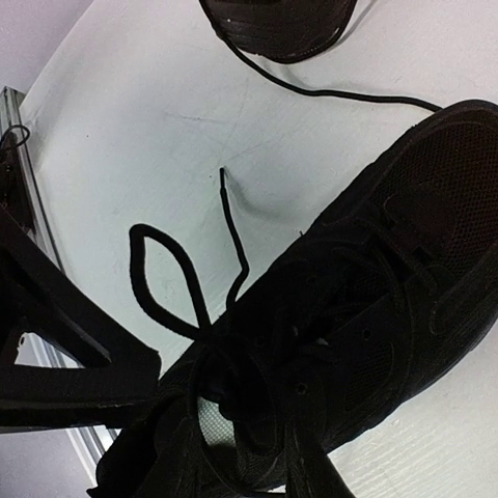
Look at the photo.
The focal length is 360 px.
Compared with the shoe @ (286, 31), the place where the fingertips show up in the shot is lower.
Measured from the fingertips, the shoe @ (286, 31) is 23 cm away.
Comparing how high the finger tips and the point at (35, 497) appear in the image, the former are higher.
